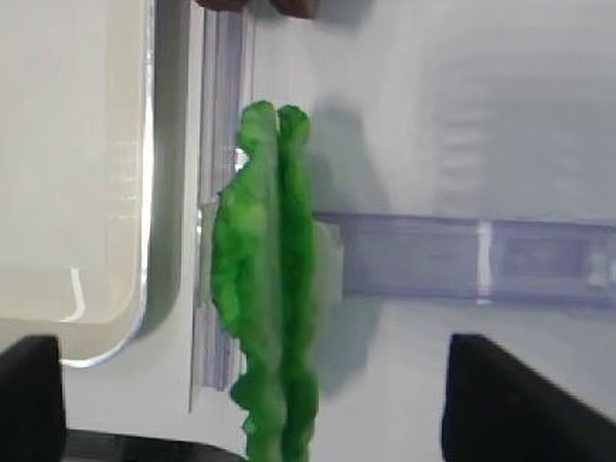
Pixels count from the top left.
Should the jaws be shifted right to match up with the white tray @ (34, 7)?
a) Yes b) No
b)
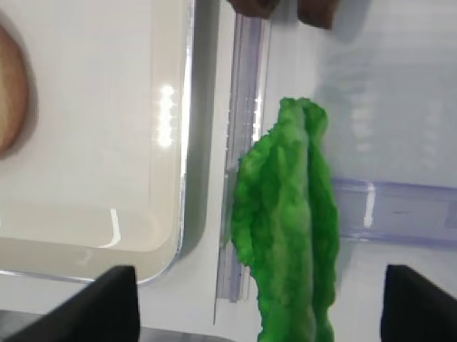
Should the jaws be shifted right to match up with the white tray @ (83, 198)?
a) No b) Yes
a)
